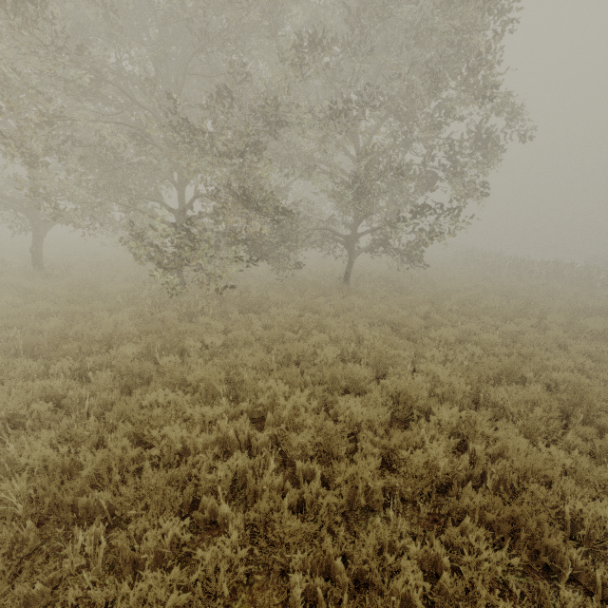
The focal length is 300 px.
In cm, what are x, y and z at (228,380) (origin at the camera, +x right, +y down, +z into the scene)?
(-151, 152, 606)

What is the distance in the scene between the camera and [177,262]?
860 cm

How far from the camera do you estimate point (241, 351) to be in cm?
693

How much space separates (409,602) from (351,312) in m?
8.71

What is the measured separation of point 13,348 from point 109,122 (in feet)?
21.3

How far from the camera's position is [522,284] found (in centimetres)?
1827

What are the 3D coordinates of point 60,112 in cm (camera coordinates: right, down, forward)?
(-609, -479, 760)

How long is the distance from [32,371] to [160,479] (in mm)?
4475

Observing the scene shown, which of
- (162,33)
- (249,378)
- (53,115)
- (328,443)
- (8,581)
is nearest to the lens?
(8,581)

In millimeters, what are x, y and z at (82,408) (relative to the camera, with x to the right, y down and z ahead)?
(-3446, 1631, 4723)

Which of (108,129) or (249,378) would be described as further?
(108,129)

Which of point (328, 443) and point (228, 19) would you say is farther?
point (228, 19)

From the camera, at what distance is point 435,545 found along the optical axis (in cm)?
303

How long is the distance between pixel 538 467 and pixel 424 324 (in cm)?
618

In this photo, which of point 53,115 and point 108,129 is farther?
point 108,129

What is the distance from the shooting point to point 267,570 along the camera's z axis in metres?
2.95

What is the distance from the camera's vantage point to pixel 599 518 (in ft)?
11.2

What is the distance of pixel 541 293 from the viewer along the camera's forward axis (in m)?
16.3

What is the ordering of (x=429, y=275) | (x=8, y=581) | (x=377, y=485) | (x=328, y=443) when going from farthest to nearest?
1. (x=429, y=275)
2. (x=328, y=443)
3. (x=377, y=485)
4. (x=8, y=581)

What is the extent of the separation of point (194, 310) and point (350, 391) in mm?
5339

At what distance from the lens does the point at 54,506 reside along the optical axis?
3.10m

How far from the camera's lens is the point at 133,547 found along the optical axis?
2863 millimetres

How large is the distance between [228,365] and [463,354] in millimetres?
5603
